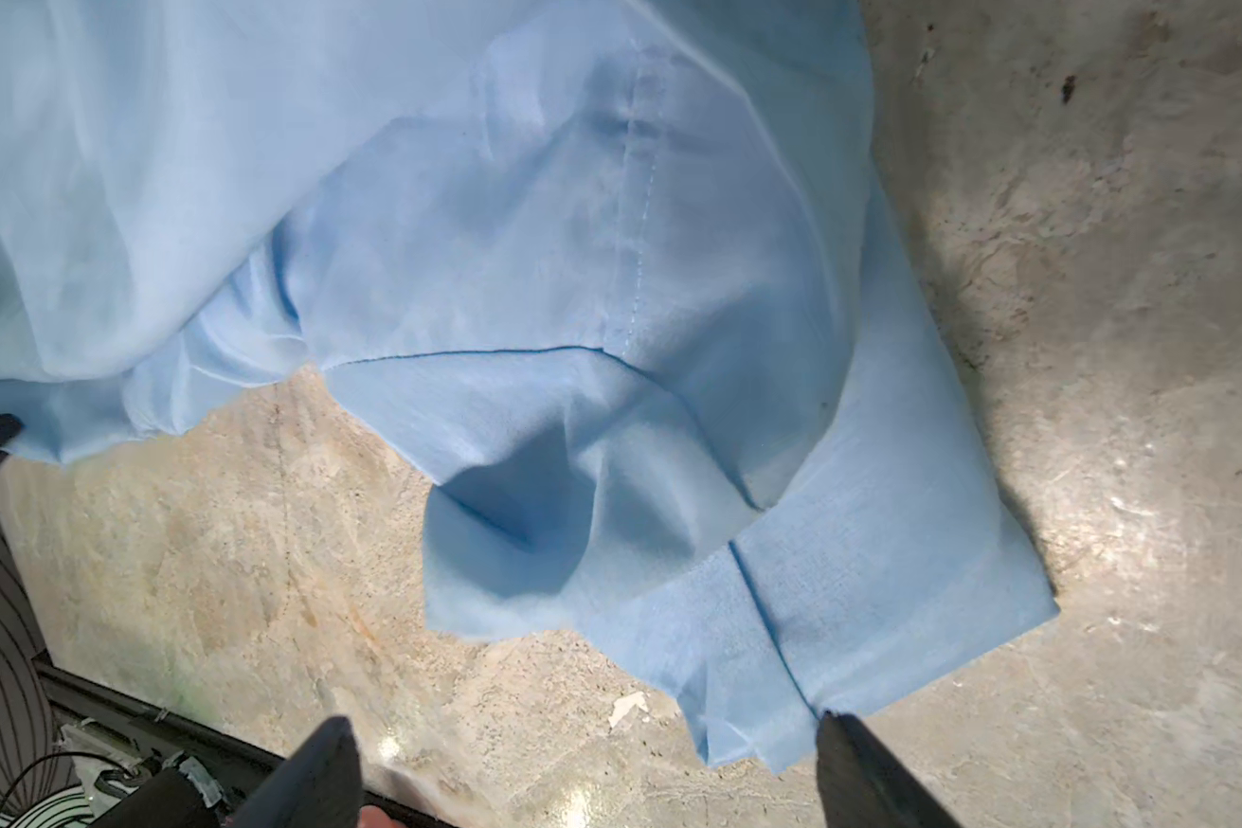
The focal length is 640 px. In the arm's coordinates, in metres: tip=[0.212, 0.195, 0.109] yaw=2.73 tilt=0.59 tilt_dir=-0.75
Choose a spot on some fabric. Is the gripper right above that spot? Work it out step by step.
Fabric: pixel (417, 108)
Going straight down, the gripper lands at: (721, 558)
Gap right in the image ≈ -0.090 m
Gap up in the image ≈ 0.094 m
Image right, in the arm's axes = (cos(yaw), sin(yaw)) = (cos(2.73), sin(2.73)) = (-0.916, 0.400)
Image up, in the arm's axes = (-sin(yaw), cos(yaw)) = (-0.400, -0.916)
Move = gap right × image right + gap up × image up = -0.090 × (-0.916, 0.400) + 0.094 × (-0.400, -0.916) = (0.045, -0.122) m
Target = tip + move = (0.212, 0.195) + (0.045, -0.122) = (0.257, 0.073) m
Length of the move = √(0.045² + (-0.122)²) = 0.130 m
Lined up (within 0.02 m)? 0.130 ≥ 0.02, so no
